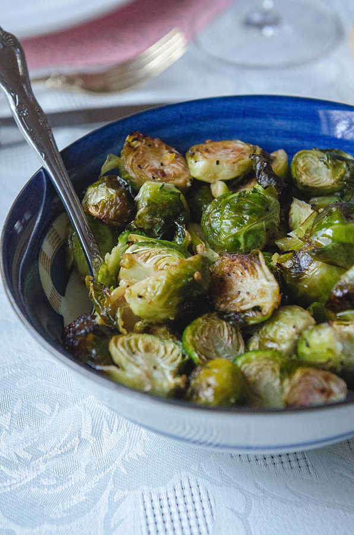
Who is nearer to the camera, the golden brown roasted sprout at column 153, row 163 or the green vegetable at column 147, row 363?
The green vegetable is nearer the lens.

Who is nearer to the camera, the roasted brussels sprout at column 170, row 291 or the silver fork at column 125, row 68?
The roasted brussels sprout is nearer the lens.

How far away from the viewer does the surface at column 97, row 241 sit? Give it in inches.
13.3 in.

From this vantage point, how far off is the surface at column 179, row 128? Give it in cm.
It's 36.9 cm away.

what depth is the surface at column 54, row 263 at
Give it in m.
0.329 m, roughly.

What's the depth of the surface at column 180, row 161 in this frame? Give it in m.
Depth: 0.353 m.

